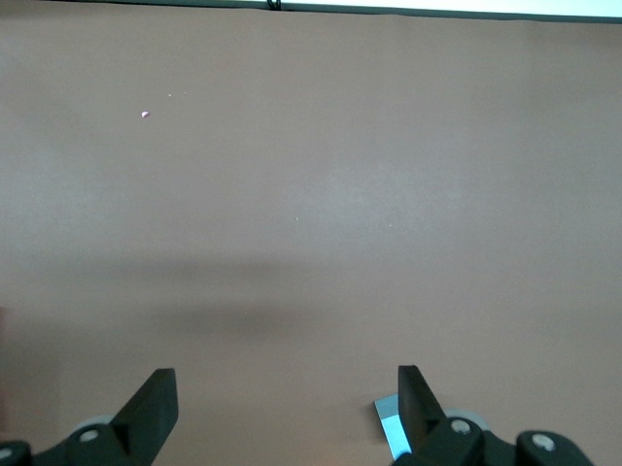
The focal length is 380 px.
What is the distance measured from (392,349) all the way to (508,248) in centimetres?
22.8

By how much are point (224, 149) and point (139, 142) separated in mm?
127

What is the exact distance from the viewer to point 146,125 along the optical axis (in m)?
0.55

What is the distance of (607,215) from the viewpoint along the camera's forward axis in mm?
552

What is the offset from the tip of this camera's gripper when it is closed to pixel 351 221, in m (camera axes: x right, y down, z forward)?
(0.066, -0.078, 0.388)

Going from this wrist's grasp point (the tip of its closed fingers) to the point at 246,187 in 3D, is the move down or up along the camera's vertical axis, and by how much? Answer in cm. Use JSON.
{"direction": "up", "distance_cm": 12.8}

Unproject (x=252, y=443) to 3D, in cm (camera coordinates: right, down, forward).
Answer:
(-9.1, 31.1, 55.7)

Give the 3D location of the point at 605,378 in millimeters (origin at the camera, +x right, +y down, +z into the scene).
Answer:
(436, 214, 556)

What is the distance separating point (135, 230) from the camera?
1.809ft

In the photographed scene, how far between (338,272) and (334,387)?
0.17 meters

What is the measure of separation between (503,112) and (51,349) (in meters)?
0.76

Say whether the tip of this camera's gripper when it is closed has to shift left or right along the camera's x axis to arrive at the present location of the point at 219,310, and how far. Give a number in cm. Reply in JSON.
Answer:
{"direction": "left", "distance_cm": 12.8}

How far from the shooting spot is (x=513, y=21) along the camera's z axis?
0.55 m

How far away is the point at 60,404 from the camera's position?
0.56m

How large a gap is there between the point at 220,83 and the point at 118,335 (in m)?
0.40

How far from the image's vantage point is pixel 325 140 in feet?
1.80

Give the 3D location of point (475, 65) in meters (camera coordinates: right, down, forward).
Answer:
(0.239, -0.249, 0.548)

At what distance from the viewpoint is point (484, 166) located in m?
0.55

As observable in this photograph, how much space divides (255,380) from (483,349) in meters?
0.34

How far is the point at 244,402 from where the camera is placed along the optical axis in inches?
21.87

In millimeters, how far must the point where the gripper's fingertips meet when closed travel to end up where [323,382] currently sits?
423

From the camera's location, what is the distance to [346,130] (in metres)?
0.55
